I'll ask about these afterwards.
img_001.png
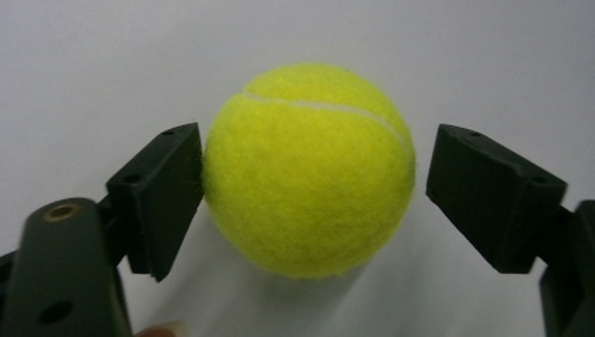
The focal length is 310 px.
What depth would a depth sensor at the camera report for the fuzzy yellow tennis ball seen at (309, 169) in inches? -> 2.7 inches
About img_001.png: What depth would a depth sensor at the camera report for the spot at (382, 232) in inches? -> 2.9 inches
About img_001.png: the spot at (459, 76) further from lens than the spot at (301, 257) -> yes
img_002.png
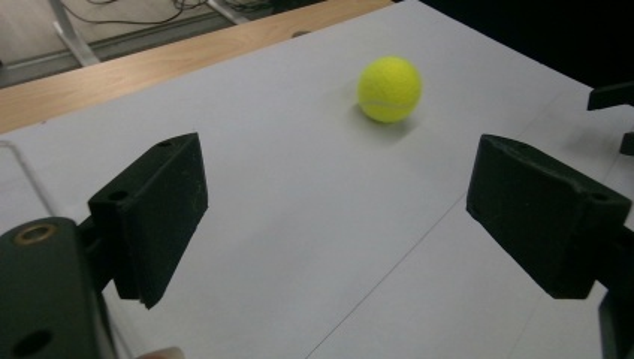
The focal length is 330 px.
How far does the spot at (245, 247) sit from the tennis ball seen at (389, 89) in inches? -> 7.7 inches
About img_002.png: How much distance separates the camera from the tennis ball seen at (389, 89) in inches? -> 12.2 inches
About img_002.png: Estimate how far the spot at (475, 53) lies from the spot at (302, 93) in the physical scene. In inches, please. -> 12.1 inches
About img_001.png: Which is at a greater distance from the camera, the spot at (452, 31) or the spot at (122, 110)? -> the spot at (452, 31)
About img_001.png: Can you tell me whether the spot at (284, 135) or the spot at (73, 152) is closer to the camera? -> the spot at (284, 135)
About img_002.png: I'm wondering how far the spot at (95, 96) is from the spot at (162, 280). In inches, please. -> 14.3 inches
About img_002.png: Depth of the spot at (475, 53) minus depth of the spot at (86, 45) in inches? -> -37.1 inches
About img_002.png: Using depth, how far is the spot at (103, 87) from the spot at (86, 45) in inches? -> 56.1 inches
